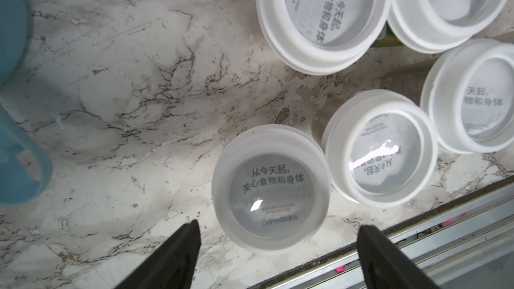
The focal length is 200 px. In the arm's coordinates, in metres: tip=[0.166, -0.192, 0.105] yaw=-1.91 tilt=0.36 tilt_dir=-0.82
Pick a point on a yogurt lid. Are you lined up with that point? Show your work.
Yogurt lid: at (272, 172)
Where the gripper would land: (275, 221)
Error right in the picture ≈ -0.001 m
Error up in the picture ≈ 0.026 m
Picture right, in the arm's axes = (cos(yaw), sin(yaw)) = (cos(-1.91), sin(-1.91)) = (-0.333, -0.943)
Picture up, in the arm's axes = (-sin(yaw), cos(yaw)) = (0.943, -0.333)
Move = error right × picture right + error up × picture up = -0.001 × (-0.333, -0.943) + 0.026 × (0.943, -0.333) = (0.025, -0.008) m
Target = tip + move = (0.166, -0.192) + (0.025, -0.008) = (0.191, -0.200) m
Distance to move = √(0.025² + (-0.008)²) = 0.026 m
Lined up (within 0.02 m)? 0.026 ≥ 0.02, so no
